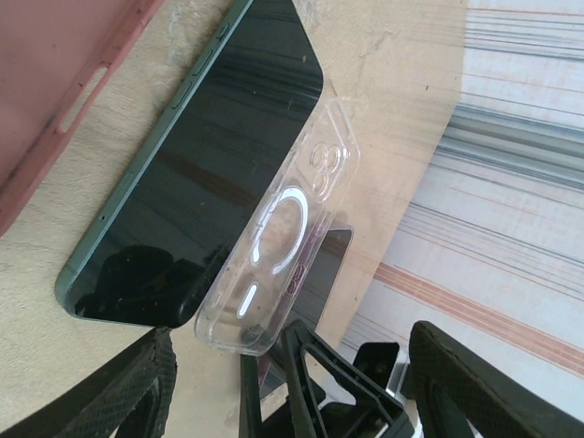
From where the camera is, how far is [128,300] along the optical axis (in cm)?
14.0

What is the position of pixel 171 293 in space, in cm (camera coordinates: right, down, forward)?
(-5.3, 3.3, 15.9)

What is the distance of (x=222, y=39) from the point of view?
13.2 cm

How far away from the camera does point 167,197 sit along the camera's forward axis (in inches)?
5.41

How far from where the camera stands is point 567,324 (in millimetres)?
457

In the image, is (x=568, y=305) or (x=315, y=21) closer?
(x=315, y=21)

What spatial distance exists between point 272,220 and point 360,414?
0.411 feet

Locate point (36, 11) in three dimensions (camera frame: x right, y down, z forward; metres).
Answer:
(-0.063, -0.051, 0.087)

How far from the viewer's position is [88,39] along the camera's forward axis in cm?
9.8

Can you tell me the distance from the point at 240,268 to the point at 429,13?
271 mm

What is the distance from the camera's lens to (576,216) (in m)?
0.492

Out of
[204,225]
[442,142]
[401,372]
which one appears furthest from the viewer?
[442,142]

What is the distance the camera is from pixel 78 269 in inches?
4.61

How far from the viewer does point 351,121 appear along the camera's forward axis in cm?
26.1

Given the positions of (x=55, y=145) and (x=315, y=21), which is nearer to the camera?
(x=55, y=145)

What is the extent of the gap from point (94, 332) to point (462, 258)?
500 millimetres

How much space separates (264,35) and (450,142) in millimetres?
507

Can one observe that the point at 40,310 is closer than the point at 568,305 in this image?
Yes

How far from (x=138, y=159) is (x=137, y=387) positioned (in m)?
0.079

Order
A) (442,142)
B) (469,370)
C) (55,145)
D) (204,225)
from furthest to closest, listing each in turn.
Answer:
1. (442,142)
2. (204,225)
3. (55,145)
4. (469,370)

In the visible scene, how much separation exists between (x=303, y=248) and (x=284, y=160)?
80 millimetres

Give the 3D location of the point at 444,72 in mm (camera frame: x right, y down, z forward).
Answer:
(174, -167, 415)

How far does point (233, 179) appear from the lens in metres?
0.164
